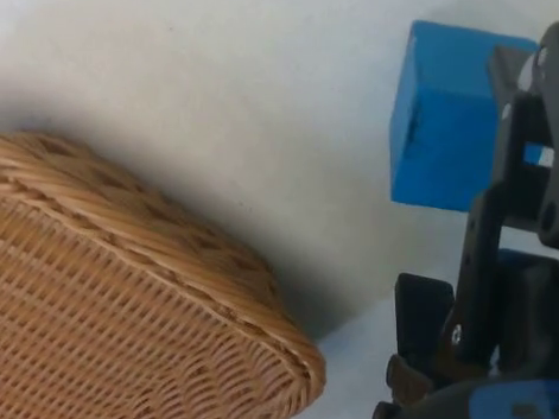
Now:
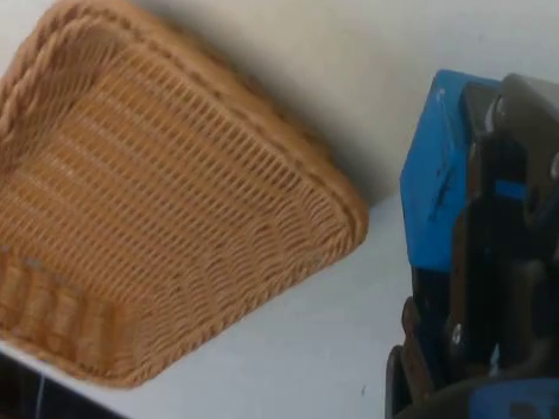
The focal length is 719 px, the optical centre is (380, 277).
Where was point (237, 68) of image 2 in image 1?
[147, 188]
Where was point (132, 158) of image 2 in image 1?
[25, 302]
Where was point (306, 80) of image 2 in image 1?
[236, 196]
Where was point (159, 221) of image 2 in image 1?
[68, 370]
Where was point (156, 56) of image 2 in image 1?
[25, 200]
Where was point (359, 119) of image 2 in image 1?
[306, 236]
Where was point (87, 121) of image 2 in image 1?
out of view
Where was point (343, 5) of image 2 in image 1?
[273, 107]
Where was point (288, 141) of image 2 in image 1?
[212, 287]
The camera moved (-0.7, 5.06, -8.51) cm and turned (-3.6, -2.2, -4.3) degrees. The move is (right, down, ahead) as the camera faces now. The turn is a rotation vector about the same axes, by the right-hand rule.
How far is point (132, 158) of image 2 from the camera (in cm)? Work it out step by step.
Same point in image 1: (25, 302)
Lens distortion: small
With the camera's turn undone = (25, 302) rotated by (3.6, 2.2, 4.3) degrees = (59, 232)
Parallax in y = 232 - 158 = 74 px
Pixels from centre = 232 - 277 = -45 px
Depth = (focal length * move down - pixels from centre * move ahead) / parallax = (719 * 5.06 - (-45) * (-8.51)) / 74 = (3638.14 - 382.95) / 74 = 3255.19 / 74 = 44.0 cm
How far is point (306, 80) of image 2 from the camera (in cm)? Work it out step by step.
Same point in image 1: (236, 196)
Lens distortion: small
With the camera's turn undone = (236, 196) rotated by (3.6, 2.2, 4.3) degrees = (271, 141)
Parallax in y = 141 - 80 = 61 px
Pixels from centre = 141 - 277 = -136 px
Depth = (focal length * move down - pixels from centre * move ahead) / parallax = (719 * 5.06 - (-136) * (-8.51)) / 61 = (3638.14 - 1157.36) / 61 = 2480.78 / 61 = 40.7 cm
